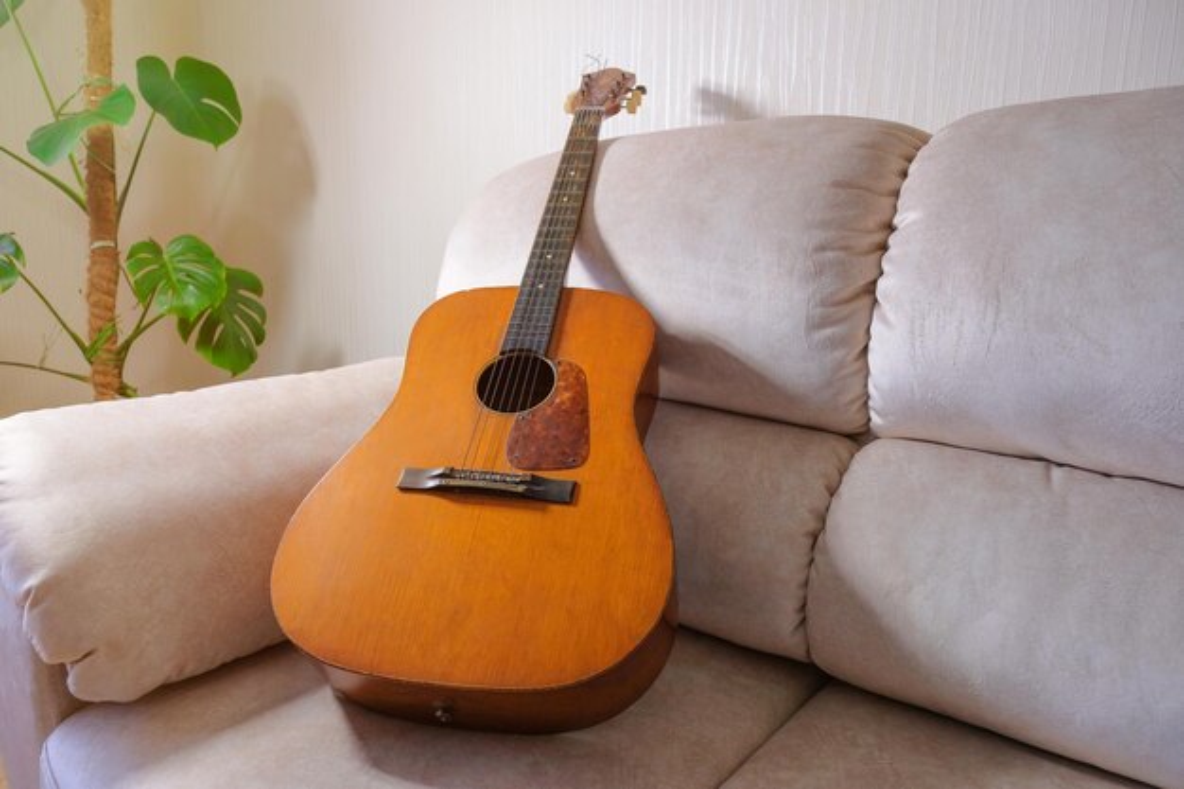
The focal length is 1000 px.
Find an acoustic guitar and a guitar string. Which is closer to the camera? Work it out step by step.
Acoustic guitar: pixel (500, 500), depth ≈ 132.6 cm
Guitar string: pixel (524, 315), depth ≈ 157.2 cm
Depths: 132.6 < 157.2
Answer: acoustic guitar
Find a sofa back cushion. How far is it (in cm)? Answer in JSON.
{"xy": [727, 254], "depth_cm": 153.8}
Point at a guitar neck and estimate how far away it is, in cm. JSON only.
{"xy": [555, 239], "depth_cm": 166.8}
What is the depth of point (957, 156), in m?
1.429
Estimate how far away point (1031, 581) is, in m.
1.256
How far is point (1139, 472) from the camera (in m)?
1.256
